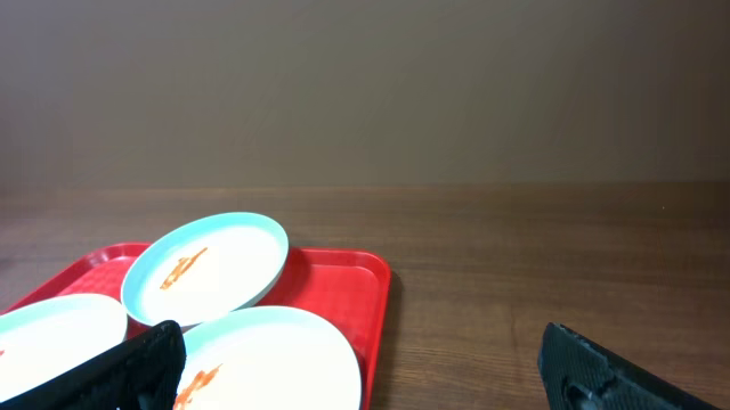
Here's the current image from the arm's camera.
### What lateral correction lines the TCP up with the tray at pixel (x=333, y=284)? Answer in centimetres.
Left: 3.3 cm.

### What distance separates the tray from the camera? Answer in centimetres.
40.7 cm.

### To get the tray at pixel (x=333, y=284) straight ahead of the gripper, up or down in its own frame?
Down.

